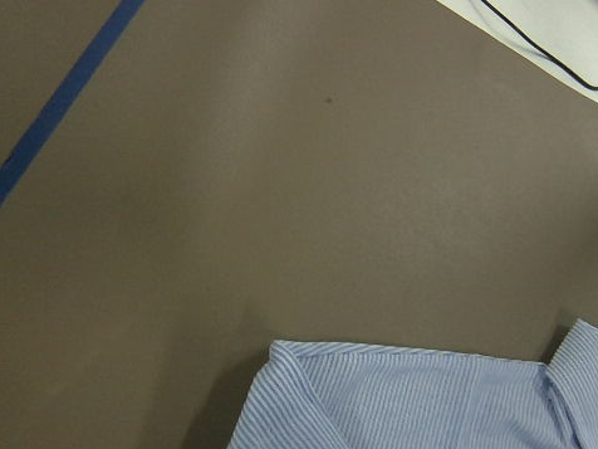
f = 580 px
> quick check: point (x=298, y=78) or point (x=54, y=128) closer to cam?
Point (x=54, y=128).
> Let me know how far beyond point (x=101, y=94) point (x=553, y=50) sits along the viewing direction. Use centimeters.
28.2cm.
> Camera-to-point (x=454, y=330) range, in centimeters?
32.2cm.
